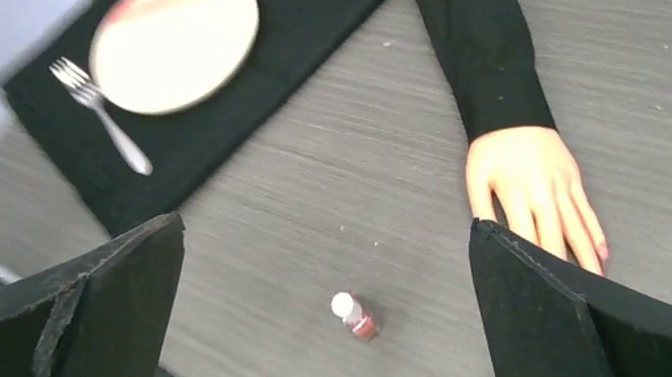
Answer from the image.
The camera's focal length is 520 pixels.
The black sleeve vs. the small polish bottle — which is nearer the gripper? the small polish bottle
